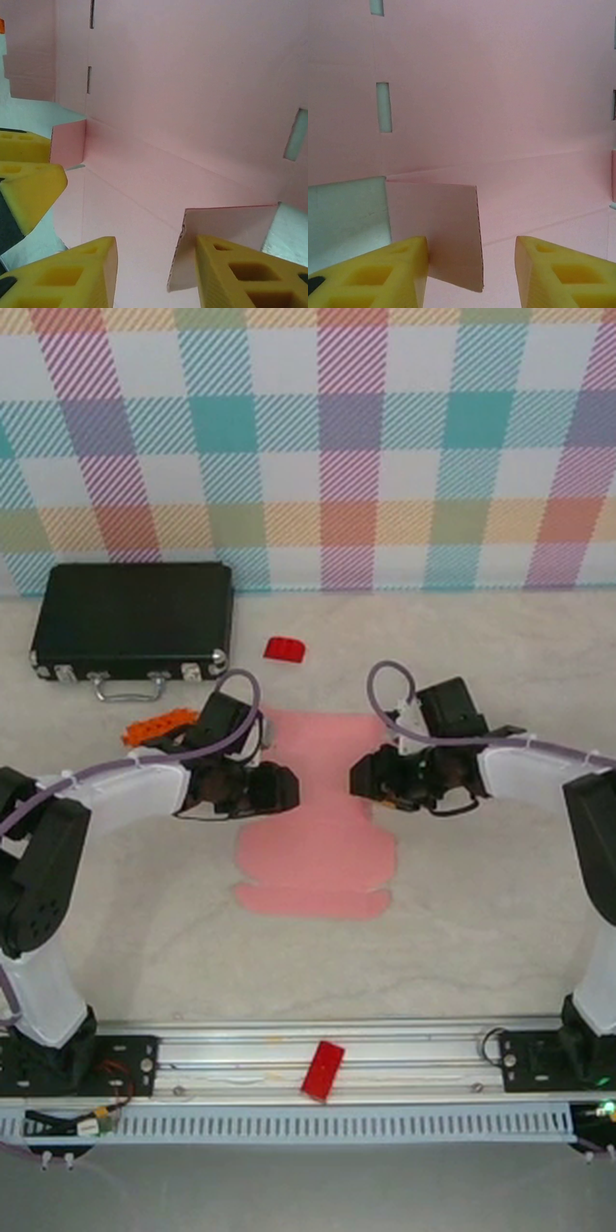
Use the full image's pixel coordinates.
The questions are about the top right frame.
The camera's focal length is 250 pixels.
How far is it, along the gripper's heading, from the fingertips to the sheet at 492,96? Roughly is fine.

Roughly 6 centimetres.

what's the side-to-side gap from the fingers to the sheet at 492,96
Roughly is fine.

Just about 1 centimetre to the right.

